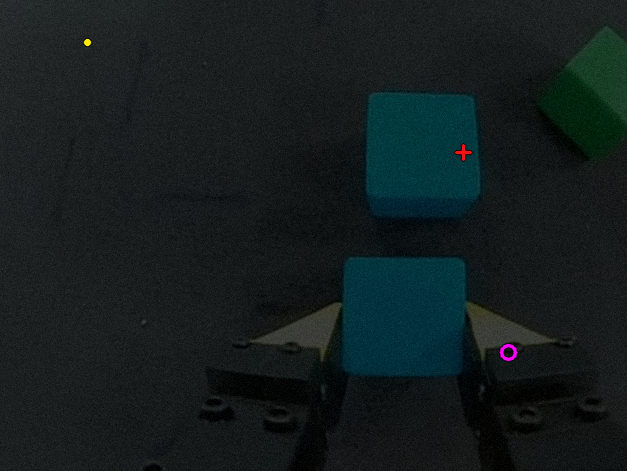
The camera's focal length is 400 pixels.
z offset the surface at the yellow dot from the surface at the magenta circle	93 millimetres
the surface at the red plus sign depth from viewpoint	98 millimetres
